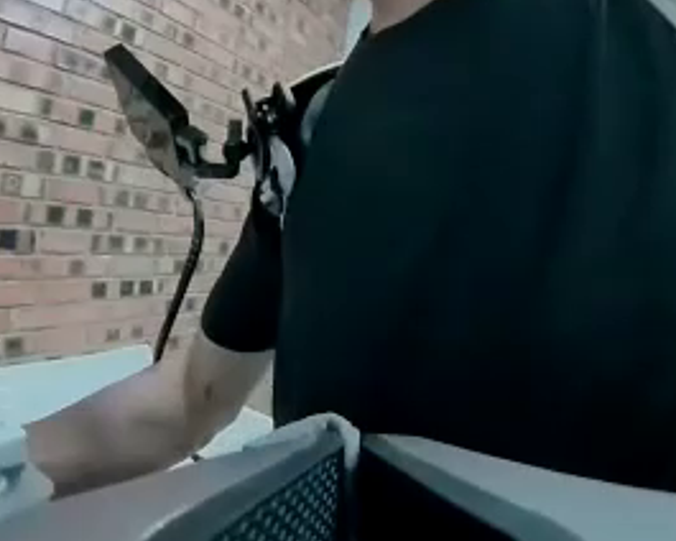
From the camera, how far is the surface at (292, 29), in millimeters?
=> 1383mm.
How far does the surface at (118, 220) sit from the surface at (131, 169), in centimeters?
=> 14.4cm.
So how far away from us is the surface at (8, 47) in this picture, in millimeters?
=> 609mm.
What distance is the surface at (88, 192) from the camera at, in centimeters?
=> 86.5cm.
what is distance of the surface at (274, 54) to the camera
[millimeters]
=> 1328mm.
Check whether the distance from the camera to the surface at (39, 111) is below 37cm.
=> No.
